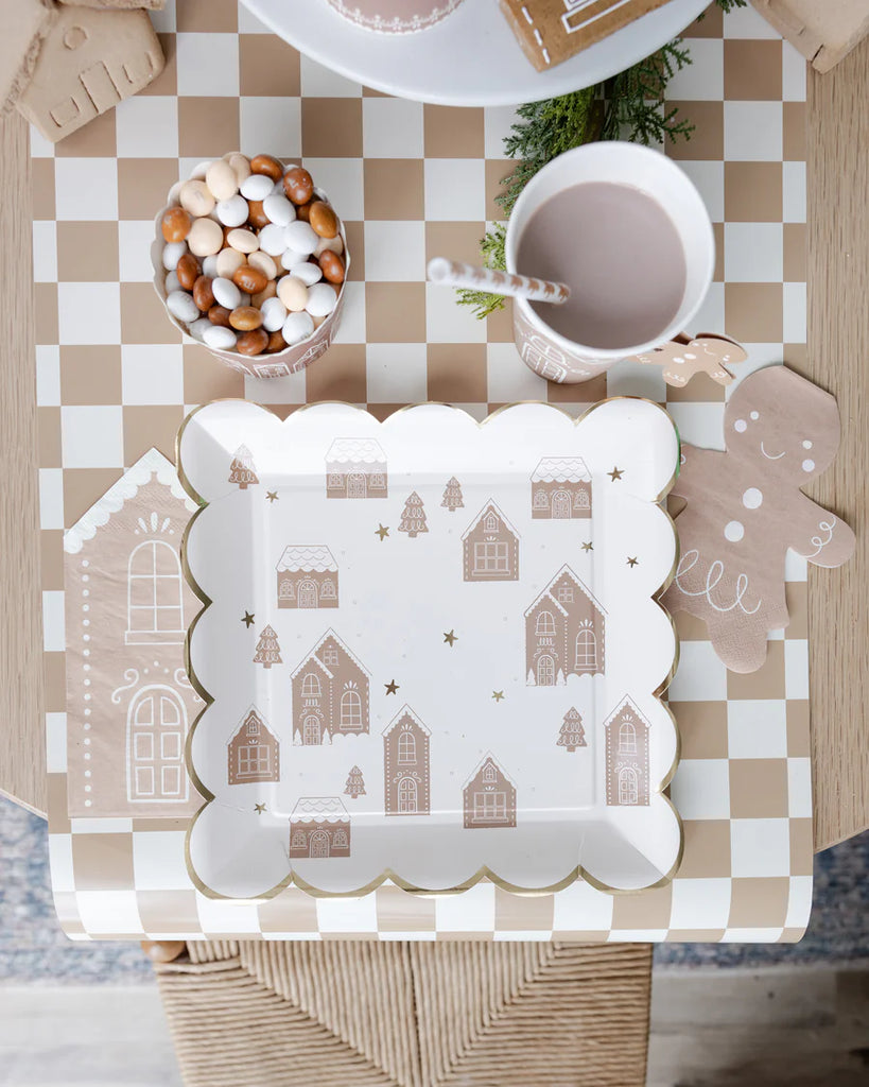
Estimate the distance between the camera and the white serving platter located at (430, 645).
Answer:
0.588 metres
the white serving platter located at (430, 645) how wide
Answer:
0.274 metres
